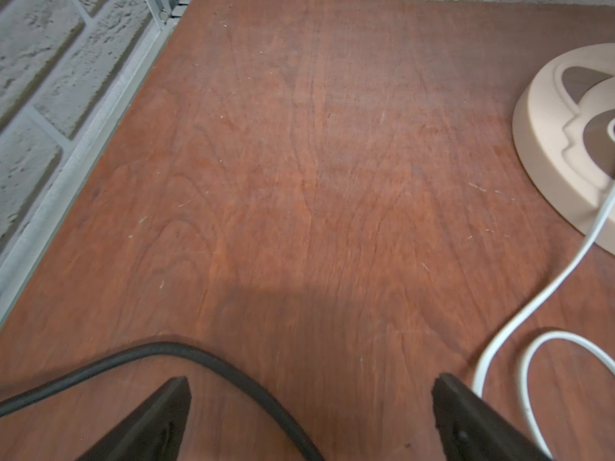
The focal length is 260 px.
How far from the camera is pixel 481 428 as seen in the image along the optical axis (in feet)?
0.216

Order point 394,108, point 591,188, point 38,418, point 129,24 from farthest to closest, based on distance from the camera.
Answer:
1. point 129,24
2. point 394,108
3. point 591,188
4. point 38,418

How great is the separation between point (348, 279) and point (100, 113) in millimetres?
324

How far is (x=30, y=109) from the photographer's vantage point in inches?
9.20

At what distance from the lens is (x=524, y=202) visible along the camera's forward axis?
0.183 metres

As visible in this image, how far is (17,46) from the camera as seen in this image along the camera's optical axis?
0.223 metres

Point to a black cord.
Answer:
(230, 372)

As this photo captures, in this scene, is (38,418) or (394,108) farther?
(394,108)

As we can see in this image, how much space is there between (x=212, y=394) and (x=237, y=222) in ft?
0.327

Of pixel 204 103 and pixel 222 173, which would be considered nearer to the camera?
pixel 222 173

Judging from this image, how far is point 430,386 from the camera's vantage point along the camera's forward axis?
0.444 ft

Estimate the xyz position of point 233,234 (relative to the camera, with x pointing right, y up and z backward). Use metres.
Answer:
(-0.051, -0.003, -0.182)

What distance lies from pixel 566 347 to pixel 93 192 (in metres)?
0.332

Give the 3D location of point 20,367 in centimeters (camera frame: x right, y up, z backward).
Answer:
(-16.5, -7.4, -15.0)

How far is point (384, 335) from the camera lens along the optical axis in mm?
147

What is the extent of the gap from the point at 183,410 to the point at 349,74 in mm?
273

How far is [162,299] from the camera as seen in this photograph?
0.537 ft

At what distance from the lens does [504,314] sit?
15.0 centimetres
